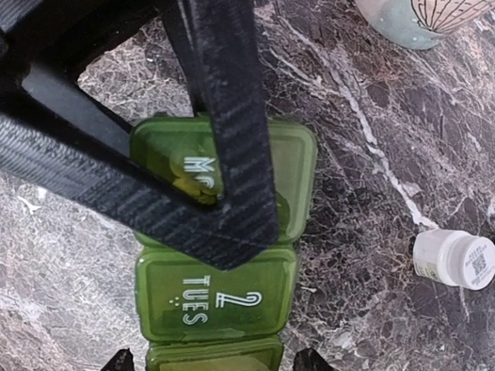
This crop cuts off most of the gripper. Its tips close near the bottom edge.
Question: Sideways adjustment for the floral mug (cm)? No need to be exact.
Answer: Measured sideways from the fingers, the position of the floral mug is 11 cm right.

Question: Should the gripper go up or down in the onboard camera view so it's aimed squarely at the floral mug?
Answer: Pointing the TCP at the floral mug means moving it in the image up.

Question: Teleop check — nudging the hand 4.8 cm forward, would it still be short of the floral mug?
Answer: yes

